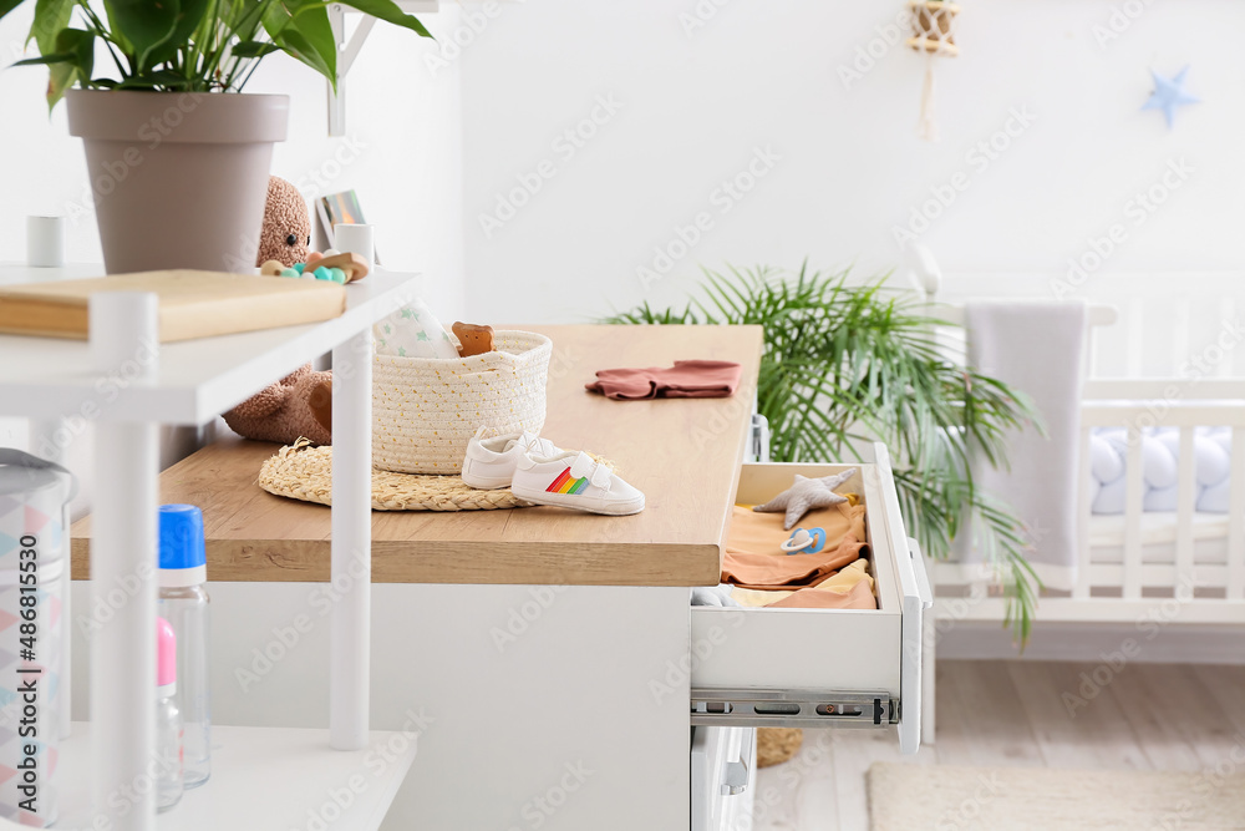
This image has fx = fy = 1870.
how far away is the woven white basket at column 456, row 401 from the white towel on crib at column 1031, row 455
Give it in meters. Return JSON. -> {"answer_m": 1.60}
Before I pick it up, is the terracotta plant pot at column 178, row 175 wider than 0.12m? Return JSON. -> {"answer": true}
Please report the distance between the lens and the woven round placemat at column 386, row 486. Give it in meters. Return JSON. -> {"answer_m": 1.83}
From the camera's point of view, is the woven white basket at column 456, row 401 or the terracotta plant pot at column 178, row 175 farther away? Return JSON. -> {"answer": "woven white basket"}
